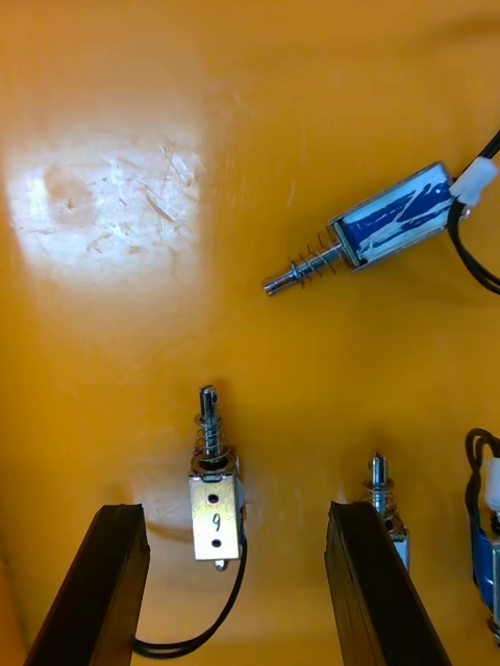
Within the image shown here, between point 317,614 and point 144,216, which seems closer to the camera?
point 144,216

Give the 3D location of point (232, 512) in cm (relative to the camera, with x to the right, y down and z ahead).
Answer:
(-0.2, 5.4, 11.7)

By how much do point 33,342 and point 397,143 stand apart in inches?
4.68

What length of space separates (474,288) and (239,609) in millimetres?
134

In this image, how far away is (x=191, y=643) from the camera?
14.9 centimetres

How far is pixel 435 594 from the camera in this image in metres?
0.141

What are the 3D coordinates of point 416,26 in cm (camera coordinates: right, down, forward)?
(4.5, -7.5, 10.2)

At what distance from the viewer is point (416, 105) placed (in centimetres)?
10.6

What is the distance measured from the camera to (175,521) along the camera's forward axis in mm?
137

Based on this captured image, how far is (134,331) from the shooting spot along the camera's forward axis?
0.401 ft

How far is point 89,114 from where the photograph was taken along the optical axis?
0.358 ft

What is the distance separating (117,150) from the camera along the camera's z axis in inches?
4.37

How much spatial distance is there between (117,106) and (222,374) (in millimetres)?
80

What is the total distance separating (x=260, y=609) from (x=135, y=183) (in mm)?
149

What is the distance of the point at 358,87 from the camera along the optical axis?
0.347 feet

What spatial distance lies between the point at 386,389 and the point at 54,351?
0.334 feet

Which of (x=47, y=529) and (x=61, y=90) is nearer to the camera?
(x=61, y=90)

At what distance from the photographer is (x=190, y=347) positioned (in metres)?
0.123

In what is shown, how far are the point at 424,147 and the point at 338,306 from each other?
0.158 ft

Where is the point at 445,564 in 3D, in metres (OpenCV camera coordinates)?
(0.070, 0.083, 0.138)

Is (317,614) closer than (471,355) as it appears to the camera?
No
